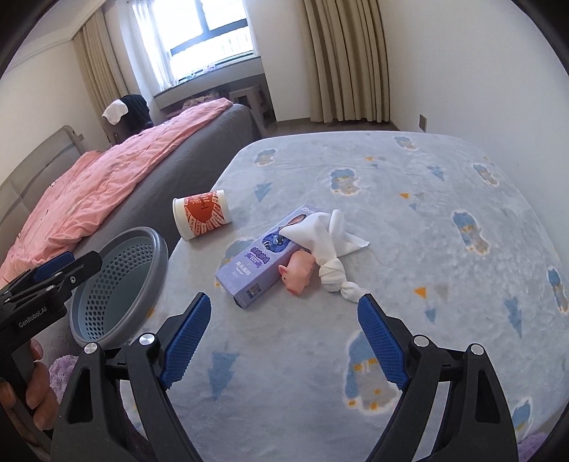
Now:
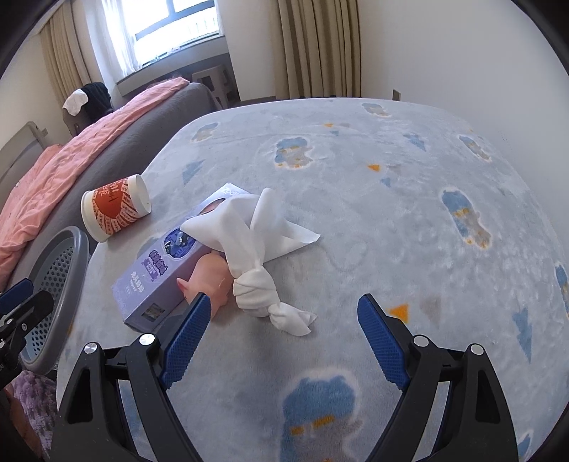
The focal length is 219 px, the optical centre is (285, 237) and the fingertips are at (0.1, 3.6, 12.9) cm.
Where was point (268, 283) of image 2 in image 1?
[342, 268]
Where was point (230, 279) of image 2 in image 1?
[315, 266]
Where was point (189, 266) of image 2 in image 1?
[286, 258]
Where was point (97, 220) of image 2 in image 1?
[189, 223]
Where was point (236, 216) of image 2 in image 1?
[321, 226]
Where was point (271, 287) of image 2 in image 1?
[343, 271]
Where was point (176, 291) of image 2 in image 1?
[275, 274]
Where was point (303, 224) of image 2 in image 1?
[357, 235]
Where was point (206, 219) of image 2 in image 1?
[300, 226]
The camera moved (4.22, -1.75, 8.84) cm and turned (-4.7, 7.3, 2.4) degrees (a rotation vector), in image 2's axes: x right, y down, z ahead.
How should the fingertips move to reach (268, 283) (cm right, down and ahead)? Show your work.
Same point in image 1: (342, 268)
Lens distortion: small
Without the rotation = (342, 268) rotated by (4.7, -7.3, -2.4) degrees = (314, 248)
Shift in x = 314 - 268 = 46 px
Pixels from centre = 314 - 285 = 29 px
Depth = (focal length × move right - pixels from centre × move ahead) / shift = (219 × 4.22 - 29 × 8.84) / 46 = (924.18 - 256.36) / 46 = 667.82 / 46 = 14.5 cm
Right of the camera = (x - centre x) × depth / focal length = (268 - 285) × 14.5 / 219 = -1.1 cm
Down from the camera = (y - centre y) × depth / focal length = (283 - 237) × 14.5 / 219 = 3.0 cm
Offset = (right, down, depth) - fingertips = (-1.1, 3.0, 14.5) - (0.1, 3.6, 12.9) = (-1.2, -0.6, 1.6) cm
If I closed now, would that point be between the fingertips? no
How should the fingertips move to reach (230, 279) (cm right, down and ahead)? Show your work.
Same point in image 1: (315, 266)
Lens distortion: small
Without the rotation = (315, 266) rotated by (4.7, -7.3, -2.4) degrees = (288, 247)
Shift in x = 288 - 230 = 58 px
Pixels from centre = 288 - 285 = 3 px
Depth = (focal length × move right - pixels from centre × move ahead) / shift = (219 × 4.22 - 3 × 8.84) / 58 = (924.18 - 26.52) / 58 = 897.66 / 58 = 15.5 cm
Right of the camera ≈ -4.0 cm
Down from the camera ≈ 3.1 cm
Offset = (right, down, depth) - fingertips = (-4.0, 3.1, 15.5) - (0.1, 3.6, 12.9) = (-4.1, -0.5, 2.6) cm
If I closed now, would that point be between the fingertips? no
